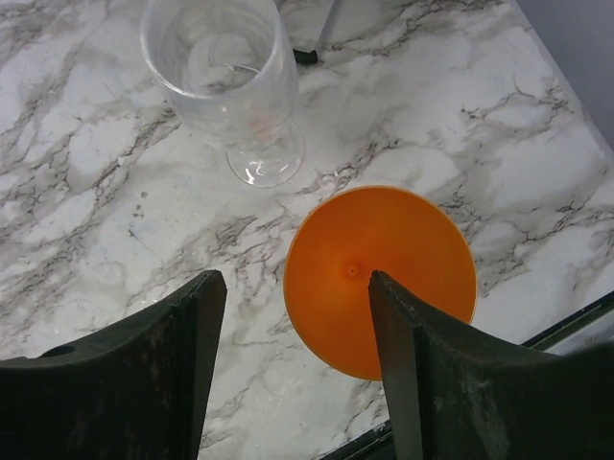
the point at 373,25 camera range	33.6 cm
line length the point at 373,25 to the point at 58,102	29.3 cm
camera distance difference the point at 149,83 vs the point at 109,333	25.0 cm
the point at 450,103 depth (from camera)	33.1 cm
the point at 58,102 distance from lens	33.6 cm
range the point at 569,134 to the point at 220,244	32.3 cm
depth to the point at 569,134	32.9 cm
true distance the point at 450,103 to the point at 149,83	27.0 cm
